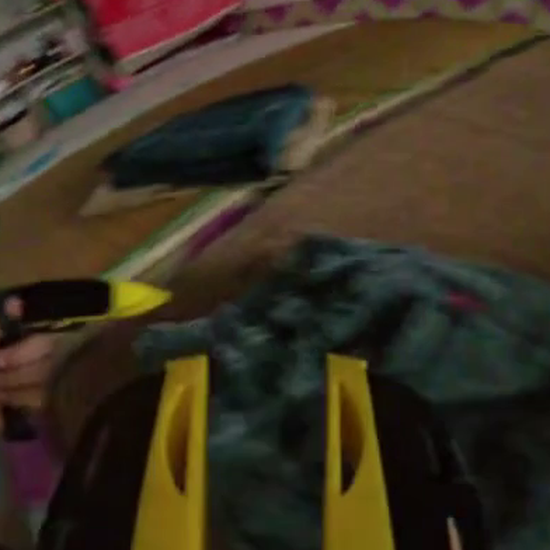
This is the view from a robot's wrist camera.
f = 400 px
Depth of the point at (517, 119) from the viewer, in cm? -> I'd estimate 75cm.
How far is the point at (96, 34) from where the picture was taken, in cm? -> The camera is 261cm from the point at (96, 34).
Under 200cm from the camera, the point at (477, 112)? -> yes
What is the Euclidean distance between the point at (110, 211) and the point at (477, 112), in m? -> Just about 0.84m.
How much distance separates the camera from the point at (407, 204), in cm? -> I'd say 59cm.
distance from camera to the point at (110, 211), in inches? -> Around 34in.
